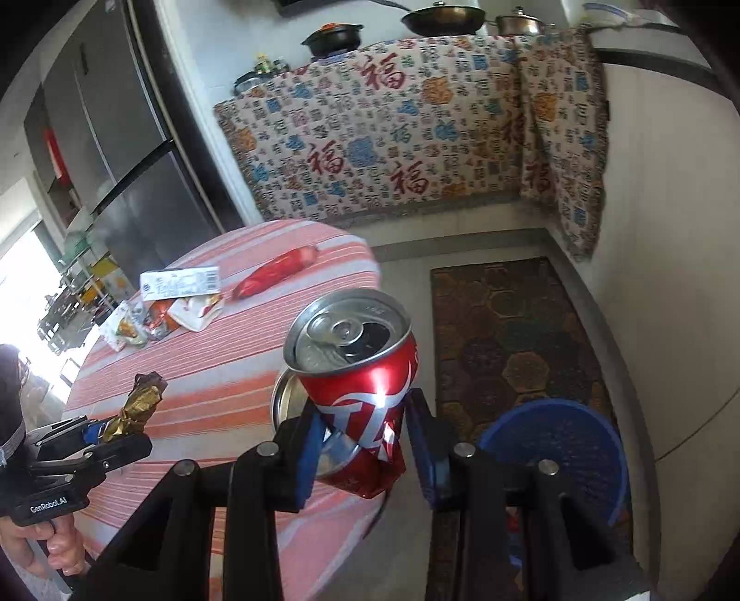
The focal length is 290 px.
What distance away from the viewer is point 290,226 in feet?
1.62

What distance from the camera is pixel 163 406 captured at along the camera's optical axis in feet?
0.83

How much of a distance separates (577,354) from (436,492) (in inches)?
31.70

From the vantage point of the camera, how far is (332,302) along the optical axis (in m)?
0.11

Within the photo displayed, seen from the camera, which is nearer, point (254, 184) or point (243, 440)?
point (243, 440)

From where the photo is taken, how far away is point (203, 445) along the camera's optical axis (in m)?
0.21

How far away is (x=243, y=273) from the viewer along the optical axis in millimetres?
410

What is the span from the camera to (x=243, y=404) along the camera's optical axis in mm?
233

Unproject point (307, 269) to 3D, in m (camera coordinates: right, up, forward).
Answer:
(-0.076, 0.067, 0.366)

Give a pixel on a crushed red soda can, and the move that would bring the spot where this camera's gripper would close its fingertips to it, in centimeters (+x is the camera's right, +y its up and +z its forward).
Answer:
(361, 389), offset (-0.2, 1.3, -3.3)

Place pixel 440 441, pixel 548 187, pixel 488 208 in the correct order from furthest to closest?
pixel 488 208 > pixel 548 187 > pixel 440 441

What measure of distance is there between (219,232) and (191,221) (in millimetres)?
141

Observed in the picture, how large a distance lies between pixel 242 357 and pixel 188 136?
90.1 cm

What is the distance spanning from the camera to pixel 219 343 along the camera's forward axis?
303 mm

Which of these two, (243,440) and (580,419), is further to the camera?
(580,419)

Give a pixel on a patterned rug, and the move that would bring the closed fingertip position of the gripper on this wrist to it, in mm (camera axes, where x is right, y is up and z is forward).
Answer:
(518, 333), offset (443, -2, 608)

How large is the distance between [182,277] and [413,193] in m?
0.76

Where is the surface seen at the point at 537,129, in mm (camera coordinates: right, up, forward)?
(489, 541, 557)

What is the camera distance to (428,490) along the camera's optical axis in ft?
0.21

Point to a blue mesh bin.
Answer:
(555,449)
